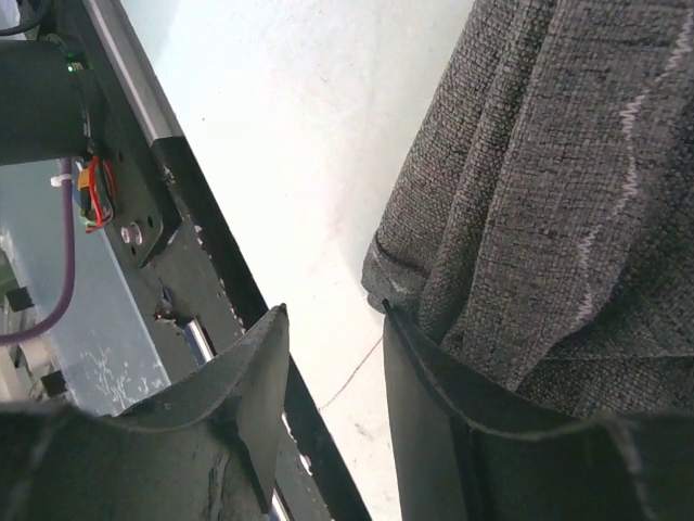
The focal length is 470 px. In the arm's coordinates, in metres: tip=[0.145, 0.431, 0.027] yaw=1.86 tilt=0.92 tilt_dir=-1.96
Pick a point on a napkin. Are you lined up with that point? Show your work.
Napkin: at (593, 163)
Going straight down, the gripper lands at: (370, 298)
Offset right in the image ~ 0.067 m
Offset up in the image ~ 0.056 m
Image right, in the arm's axes = (cos(yaw), sin(yaw)) = (cos(1.86), sin(1.86)) = (-0.285, 0.958)
Image up, in the arm's axes = (-sin(yaw), cos(yaw)) = (-0.958, -0.285)
Move = offset right * image right + offset up * image up = 0.067 * (-0.285, 0.958) + 0.056 * (-0.958, -0.285) = (-0.073, 0.048) m
New position = tip + move = (0.145, 0.431) + (-0.073, 0.048) = (0.072, 0.479) m
Distance to move = sqrt((-0.073)**2 + 0.048**2) = 0.087 m
Lined up (within 0.02 m)? 0.087 >= 0.02, so no
